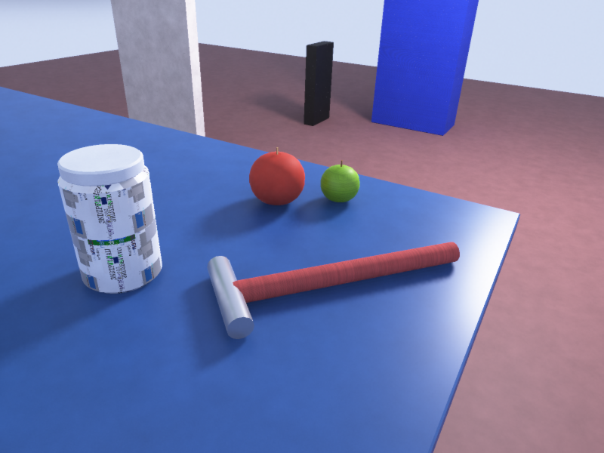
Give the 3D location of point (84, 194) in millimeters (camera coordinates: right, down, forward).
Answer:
(-206, -30, 438)

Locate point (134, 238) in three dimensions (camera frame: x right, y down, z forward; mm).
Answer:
(-173, 13, 477)

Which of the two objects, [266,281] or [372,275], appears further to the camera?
[372,275]

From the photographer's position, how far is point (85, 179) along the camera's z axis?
0.434 m

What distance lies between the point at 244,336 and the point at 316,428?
12.0cm

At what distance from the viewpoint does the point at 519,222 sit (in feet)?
6.531

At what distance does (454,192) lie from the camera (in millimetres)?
2241

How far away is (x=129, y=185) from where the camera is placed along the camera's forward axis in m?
0.453

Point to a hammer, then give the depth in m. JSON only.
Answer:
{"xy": [311, 279], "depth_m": 0.503}

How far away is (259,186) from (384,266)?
0.227 metres

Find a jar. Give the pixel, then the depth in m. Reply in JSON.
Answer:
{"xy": [110, 217], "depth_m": 0.453}

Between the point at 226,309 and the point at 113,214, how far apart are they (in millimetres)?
145

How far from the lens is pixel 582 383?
1219 mm

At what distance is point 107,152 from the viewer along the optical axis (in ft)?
1.560

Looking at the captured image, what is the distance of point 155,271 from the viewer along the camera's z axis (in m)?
0.520

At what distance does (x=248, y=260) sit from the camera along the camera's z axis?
0.568 meters

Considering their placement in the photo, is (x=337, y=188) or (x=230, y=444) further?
(x=337, y=188)

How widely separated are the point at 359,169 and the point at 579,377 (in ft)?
4.838
